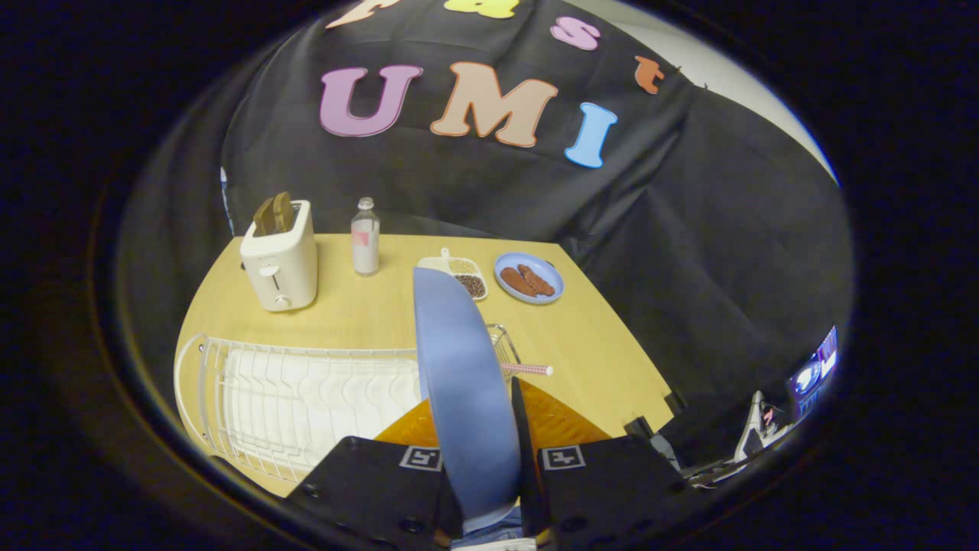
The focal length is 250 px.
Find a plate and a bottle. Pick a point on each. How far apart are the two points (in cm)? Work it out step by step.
Plate: pixel (511, 259), depth ≈ 75.0 cm
Bottle: pixel (365, 224), depth ≈ 44.6 cm
Offset across the image ≈ 31.6 cm
Depth offset = 75.0 − 44.6 = 30.4 cm
Total distance = √(offset across the image² + depth offset²) = √(31.6² + 30.4²) = 43.8 cm
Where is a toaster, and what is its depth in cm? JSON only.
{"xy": [280, 261], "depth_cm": 29.2}
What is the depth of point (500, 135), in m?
0.66
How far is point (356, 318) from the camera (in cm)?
43.9
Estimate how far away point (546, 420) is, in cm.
9.0
